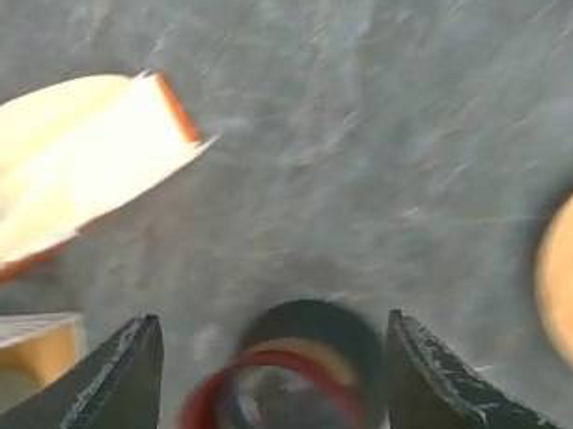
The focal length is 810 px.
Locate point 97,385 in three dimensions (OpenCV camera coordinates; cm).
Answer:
(-2.5, 2.3, 10.6)

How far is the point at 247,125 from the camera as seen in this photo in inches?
17.49

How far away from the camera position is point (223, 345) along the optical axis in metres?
0.449

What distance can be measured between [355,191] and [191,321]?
0.384ft

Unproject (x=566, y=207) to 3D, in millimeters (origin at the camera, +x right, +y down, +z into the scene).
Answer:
(135, -3, 390)

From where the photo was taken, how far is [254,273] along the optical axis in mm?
444

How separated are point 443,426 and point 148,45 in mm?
385

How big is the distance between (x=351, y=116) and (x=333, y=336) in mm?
118

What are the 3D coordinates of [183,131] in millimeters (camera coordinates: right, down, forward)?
(-56, -45, 443)

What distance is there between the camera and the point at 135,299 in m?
0.457

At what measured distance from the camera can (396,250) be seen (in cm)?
43.0

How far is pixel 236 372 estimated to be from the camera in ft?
1.099

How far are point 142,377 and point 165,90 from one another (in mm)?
328

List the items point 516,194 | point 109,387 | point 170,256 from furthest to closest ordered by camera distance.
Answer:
point 170,256, point 516,194, point 109,387

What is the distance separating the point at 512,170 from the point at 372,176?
7.2 cm

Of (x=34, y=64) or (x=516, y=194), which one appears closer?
(x=516, y=194)

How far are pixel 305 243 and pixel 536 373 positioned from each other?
0.456 feet

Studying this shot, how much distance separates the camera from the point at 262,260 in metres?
0.443

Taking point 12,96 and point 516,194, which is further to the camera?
point 12,96

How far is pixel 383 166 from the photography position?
1.414 feet

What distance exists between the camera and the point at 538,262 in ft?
1.368

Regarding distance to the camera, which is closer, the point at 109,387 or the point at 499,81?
the point at 109,387

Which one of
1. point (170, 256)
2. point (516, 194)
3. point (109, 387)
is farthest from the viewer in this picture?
point (170, 256)
